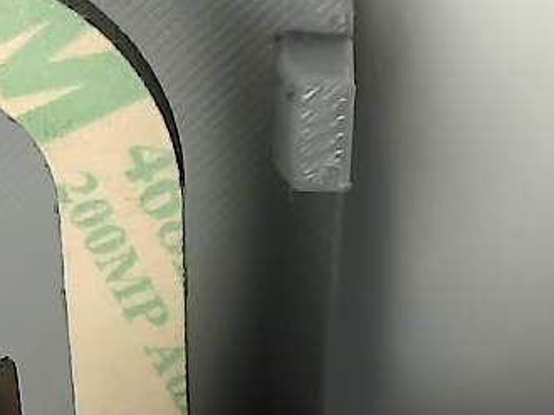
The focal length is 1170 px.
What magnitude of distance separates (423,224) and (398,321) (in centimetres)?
2.0

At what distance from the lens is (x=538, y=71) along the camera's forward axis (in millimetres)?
192

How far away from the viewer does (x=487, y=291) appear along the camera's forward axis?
0.208 metres

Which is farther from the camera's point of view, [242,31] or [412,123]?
[412,123]

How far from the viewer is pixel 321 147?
0.399 ft

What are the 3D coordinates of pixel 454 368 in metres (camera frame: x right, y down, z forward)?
(0.034, 0.030, 0.215)

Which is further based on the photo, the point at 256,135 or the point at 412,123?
the point at 412,123

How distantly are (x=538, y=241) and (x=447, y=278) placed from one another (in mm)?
18

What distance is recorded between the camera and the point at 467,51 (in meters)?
0.192

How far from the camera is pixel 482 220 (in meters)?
0.203

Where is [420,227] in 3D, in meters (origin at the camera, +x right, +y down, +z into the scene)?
(0.025, 0.003, 0.204)

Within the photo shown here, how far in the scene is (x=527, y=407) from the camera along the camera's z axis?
217mm

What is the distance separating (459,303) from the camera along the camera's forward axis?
0.688ft

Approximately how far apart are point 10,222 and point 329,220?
4.4 cm

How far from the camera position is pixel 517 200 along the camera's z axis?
0.201m

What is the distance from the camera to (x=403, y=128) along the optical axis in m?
0.198

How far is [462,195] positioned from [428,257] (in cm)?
1.3

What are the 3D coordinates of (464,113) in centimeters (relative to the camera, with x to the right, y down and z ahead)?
(3.2, -1.6, 19.6)

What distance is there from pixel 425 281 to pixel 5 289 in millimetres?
81
